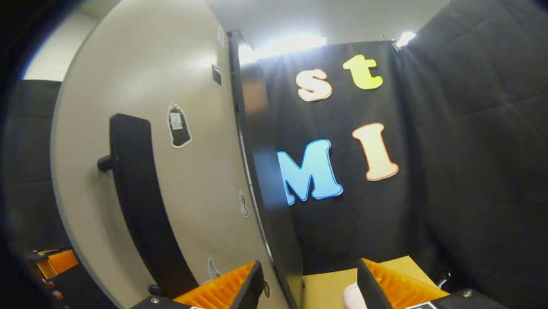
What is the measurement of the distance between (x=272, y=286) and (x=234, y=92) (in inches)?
17.87

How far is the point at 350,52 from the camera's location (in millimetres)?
1045

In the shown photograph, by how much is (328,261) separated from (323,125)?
74.0cm

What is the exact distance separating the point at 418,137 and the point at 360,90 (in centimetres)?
40.7

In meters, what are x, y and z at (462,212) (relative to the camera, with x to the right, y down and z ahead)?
(0.764, 0.257, 0.548)

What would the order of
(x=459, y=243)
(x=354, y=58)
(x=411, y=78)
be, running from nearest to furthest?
(x=459, y=243) → (x=411, y=78) → (x=354, y=58)

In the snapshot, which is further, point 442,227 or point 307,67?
point 307,67

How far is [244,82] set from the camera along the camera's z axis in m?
0.43

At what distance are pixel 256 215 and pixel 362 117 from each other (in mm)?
798

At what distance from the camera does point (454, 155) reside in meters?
0.62

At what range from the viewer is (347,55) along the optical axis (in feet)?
3.43

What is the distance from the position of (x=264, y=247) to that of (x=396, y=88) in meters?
1.07

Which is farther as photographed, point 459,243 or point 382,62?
point 382,62

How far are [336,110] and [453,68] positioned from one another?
2.048 ft

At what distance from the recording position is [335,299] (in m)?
0.50

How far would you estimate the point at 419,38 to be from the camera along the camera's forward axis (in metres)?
0.69

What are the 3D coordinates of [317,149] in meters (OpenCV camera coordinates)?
(0.201, -0.028, 0.929)

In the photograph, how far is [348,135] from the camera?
0.93 metres

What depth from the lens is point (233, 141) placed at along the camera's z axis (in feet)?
1.21

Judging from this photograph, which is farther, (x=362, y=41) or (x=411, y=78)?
(x=362, y=41)

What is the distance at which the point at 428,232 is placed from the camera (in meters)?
0.70

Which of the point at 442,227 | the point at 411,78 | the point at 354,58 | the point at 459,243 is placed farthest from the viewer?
the point at 354,58

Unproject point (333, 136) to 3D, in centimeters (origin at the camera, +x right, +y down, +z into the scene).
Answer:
(28.1, -9.9, 94.0)
